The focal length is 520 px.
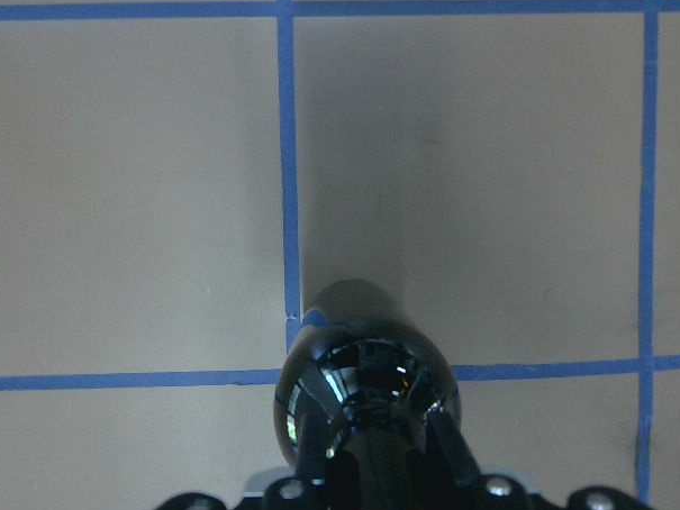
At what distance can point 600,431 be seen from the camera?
36.2 cm

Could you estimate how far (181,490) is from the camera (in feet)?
1.17

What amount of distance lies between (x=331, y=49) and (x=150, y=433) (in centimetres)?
28.2

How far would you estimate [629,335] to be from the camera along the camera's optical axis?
35.7cm

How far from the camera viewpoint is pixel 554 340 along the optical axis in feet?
1.17

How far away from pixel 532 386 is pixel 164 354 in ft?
0.82

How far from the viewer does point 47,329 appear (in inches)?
13.54

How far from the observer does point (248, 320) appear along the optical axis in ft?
1.14

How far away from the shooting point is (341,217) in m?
0.34

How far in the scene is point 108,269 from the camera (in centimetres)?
34.2

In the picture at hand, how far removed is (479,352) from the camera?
1.164 ft

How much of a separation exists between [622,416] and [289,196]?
10.86 inches

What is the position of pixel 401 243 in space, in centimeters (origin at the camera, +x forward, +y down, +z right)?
(34.7, -0.8, 4.1)

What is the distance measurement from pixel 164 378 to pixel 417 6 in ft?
0.97

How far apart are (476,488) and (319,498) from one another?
0.04 m

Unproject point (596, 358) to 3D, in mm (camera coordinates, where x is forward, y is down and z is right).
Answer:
(358, 72, 176)

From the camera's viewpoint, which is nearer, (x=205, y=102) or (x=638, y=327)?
(x=205, y=102)

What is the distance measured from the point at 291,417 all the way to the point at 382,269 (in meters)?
0.17

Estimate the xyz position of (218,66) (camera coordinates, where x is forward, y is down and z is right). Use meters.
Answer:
(0.334, -0.121, -0.078)

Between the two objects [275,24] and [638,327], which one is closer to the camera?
[275,24]
